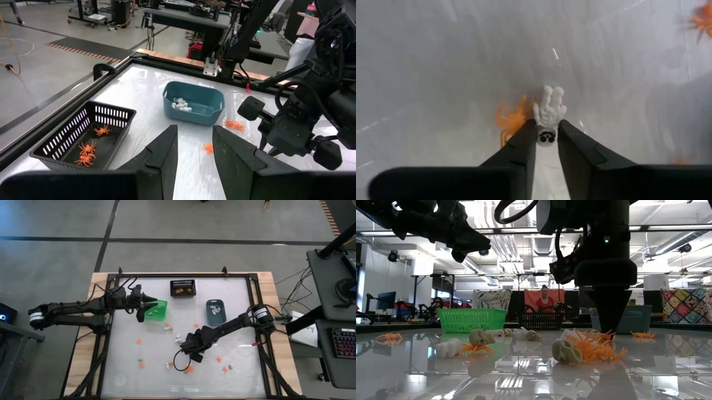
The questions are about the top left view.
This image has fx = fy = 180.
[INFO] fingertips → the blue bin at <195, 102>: 0.413 m.
